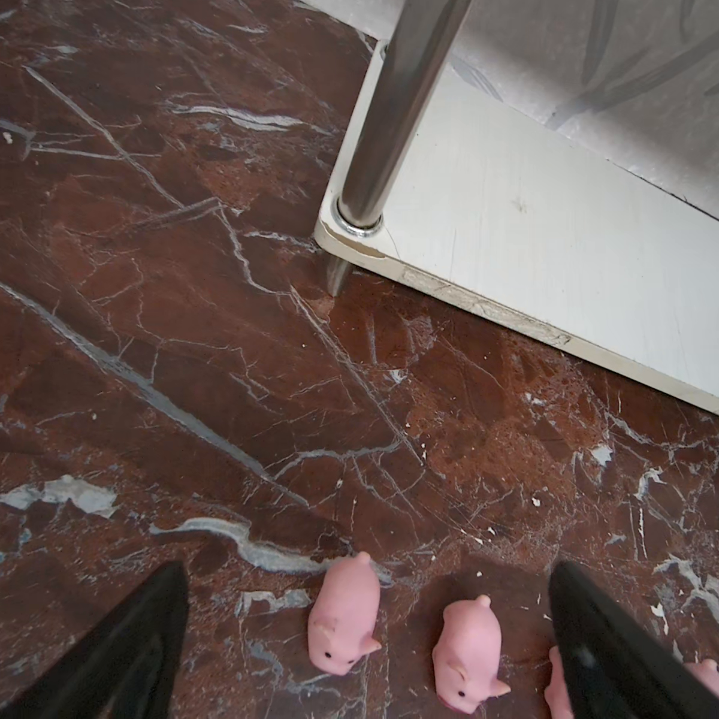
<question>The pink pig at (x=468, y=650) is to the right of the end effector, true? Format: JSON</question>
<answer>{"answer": true}</answer>
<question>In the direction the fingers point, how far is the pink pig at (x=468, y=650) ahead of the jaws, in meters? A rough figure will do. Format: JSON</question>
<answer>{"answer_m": 0.06}</answer>
